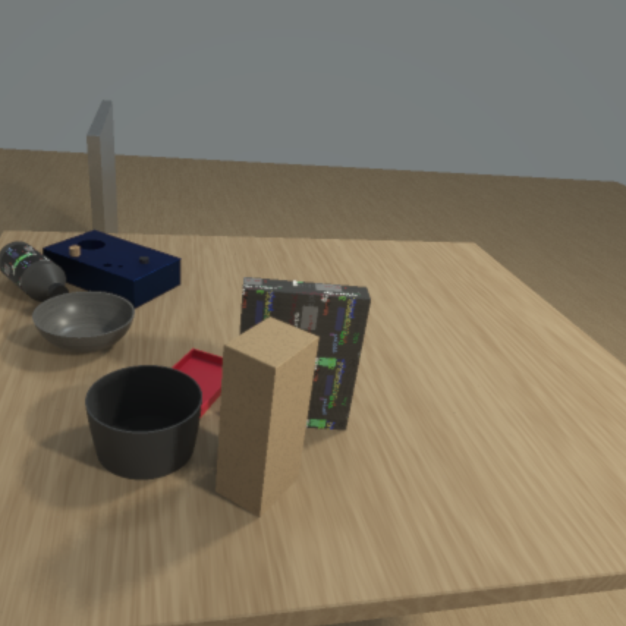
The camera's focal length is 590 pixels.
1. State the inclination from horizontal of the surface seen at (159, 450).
approx. 84 degrees
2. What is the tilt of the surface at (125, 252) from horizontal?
approx. 0 degrees
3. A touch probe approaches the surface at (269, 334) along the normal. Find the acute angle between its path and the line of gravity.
approx. 0 degrees
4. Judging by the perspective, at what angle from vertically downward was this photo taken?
approx. 63 degrees
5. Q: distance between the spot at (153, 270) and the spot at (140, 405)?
approx. 13 inches
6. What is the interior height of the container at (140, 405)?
approx. 3 inches
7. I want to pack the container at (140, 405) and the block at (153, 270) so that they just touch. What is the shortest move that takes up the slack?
approx. 11 inches
